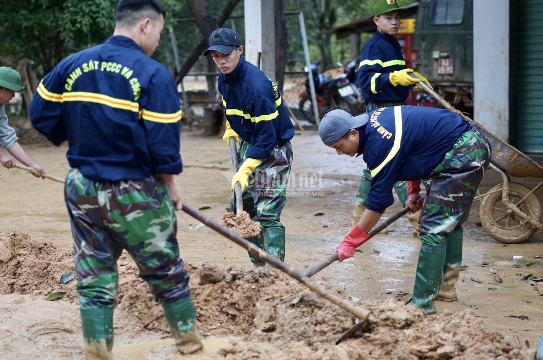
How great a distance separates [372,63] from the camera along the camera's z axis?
12.1 meters

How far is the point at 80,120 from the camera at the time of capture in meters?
6.19

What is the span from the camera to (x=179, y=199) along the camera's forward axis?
6.78m

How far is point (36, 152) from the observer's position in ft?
83.8

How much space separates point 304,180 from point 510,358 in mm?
12266

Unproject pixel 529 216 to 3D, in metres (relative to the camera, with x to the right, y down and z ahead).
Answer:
(2.40, 0.34, 11.80)

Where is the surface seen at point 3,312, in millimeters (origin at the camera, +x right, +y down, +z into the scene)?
(-1730, 855, 8196)

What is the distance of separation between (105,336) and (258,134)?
3.16 meters

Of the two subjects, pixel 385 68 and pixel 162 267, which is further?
pixel 385 68

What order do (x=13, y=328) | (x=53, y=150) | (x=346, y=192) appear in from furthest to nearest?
(x=53, y=150) → (x=346, y=192) → (x=13, y=328)

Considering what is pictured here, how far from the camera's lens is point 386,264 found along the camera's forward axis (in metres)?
11.1

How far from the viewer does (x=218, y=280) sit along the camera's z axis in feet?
27.9

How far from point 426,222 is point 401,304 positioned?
4.40ft

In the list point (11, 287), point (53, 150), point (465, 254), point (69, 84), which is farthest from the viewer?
point (53, 150)

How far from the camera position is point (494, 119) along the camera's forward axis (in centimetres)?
1501

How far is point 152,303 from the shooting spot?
8313 mm

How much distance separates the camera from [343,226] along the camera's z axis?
13.7 metres

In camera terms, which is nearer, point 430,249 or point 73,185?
point 73,185

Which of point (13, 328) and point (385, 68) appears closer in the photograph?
point (13, 328)

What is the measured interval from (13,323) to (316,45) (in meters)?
41.1

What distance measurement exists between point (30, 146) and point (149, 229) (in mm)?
21444

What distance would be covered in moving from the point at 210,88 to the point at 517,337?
78.0 feet

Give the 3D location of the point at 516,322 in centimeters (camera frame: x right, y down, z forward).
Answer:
(159, 92, 823)
